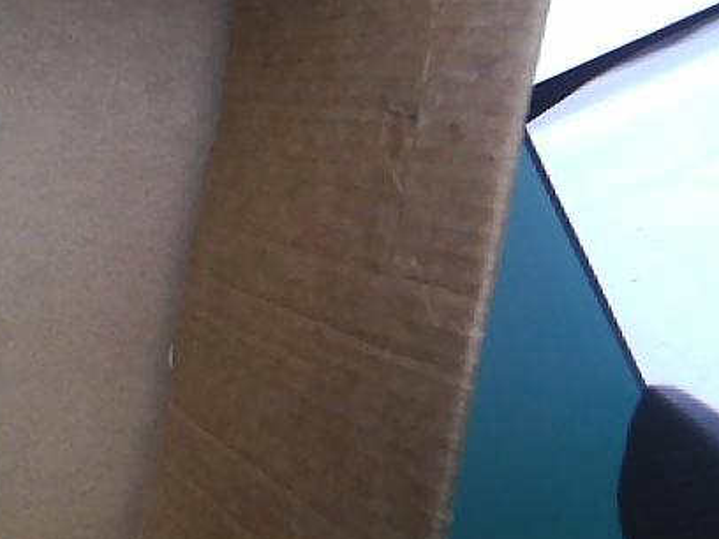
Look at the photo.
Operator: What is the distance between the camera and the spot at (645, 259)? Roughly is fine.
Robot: about 26 centimetres
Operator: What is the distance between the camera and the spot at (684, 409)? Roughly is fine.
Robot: about 11 centimetres
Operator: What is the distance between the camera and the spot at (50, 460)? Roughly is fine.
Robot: about 24 centimetres
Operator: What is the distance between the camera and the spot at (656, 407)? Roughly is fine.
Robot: about 12 centimetres
